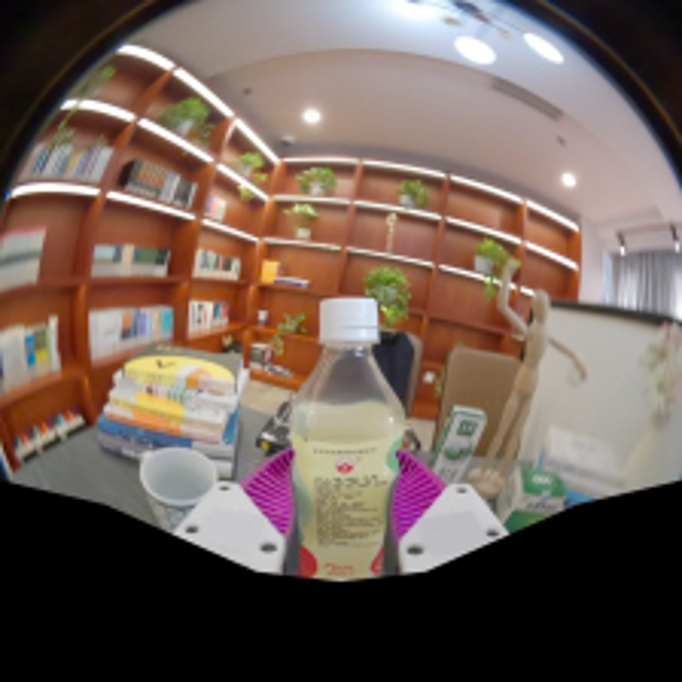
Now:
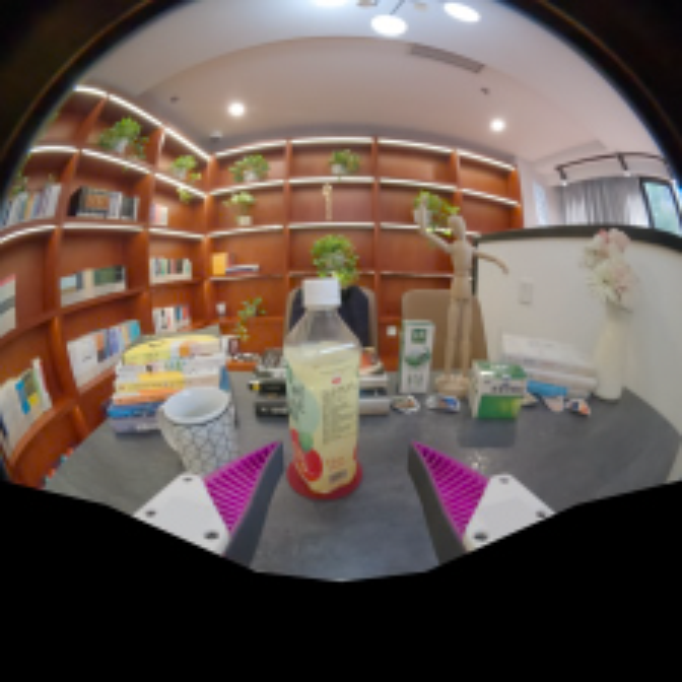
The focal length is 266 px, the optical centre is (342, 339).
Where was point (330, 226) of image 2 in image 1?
[388, 258]
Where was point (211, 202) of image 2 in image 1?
[272, 207]
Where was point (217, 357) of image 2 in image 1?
[227, 401]
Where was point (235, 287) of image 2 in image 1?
[281, 298]
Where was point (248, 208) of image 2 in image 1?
[308, 221]
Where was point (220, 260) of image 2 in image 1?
[271, 267]
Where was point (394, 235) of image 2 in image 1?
[451, 280]
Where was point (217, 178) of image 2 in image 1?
[282, 183]
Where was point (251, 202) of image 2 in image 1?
[312, 216]
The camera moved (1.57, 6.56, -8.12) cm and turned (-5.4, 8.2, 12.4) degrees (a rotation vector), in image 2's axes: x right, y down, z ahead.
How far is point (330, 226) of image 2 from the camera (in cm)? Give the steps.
Same point in image 1: (388, 258)
Lens distortion: too large to triangulate
Depth ≈ 223.5 cm
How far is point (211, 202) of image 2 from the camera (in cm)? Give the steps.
Same point in image 1: (272, 207)
Lens distortion: too large to triangulate
Depth ≈ 211.1 cm
